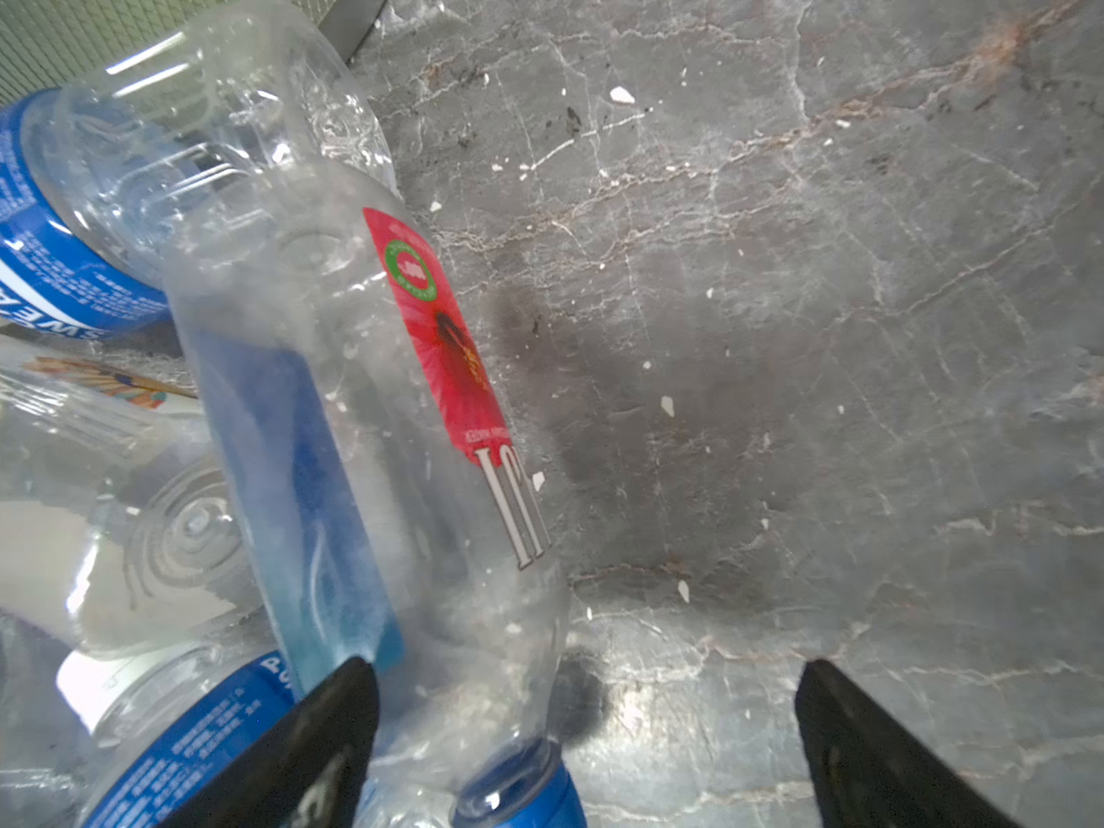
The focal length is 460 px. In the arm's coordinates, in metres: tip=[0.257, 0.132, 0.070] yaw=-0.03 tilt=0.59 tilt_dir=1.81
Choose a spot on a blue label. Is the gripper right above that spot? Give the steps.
Blue label: pixel (249, 702)
Spot straight below the gripper: (618, 594)
Error right in the image ≈ -0.096 m
Error up in the image ≈ -0.020 m
Image right, in the arm's axes = (cos(yaw), sin(yaw)) = (cos(-0.03), sin(-0.03)) = (1.000, -0.030)
Image up, in the arm's axes = (-sin(yaw), cos(yaw)) = (0.030, 1.000)
Move = error right · image right + error up · image up = -0.096 · (1.000, -0.030) + (-0.020) · (0.030, 1.000) = (-0.097, -0.017) m
Goal = tip + move = (0.257, 0.132) + (-0.097, -0.017) = (0.160, 0.115) m
Length of the move = √((-0.097)² + (-0.017)²) = 0.098 m
Lined up (within 0.02 m)? 0.098 ≥ 0.02, so no
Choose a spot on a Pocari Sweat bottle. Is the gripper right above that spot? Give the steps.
Pocari Sweat bottle: pixel (79, 168)
Spot straight below the gripper: (618, 594)
Error right in the image ≈ -0.141 m
Error up in the image ≈ 0.117 m
Image right, in the arm's axes = (cos(yaw), sin(yaw)) = (cos(-0.03), sin(-0.03)) = (1.000, -0.030)
Image up, in the arm's axes = (-sin(yaw), cos(yaw)) = (0.030, 1.000)
Move = error right · image right + error up · image up = -0.141 · (1.000, -0.030) + 0.117 · (0.030, 1.000) = (-0.137, 0.121) m
Goal = tip + move = (0.257, 0.132) + (-0.137, 0.121) = (0.120, 0.253) m
Length of the move = √((-0.137)² + 0.121²) = 0.183 m
Lined up (within 0.02 m)? 0.183 ≥ 0.02, so no
